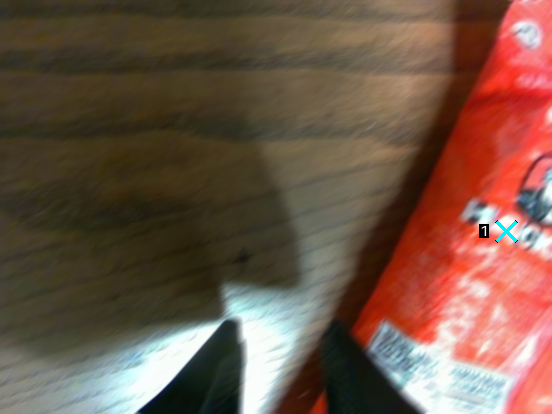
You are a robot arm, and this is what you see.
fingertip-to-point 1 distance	6.4 centimeters
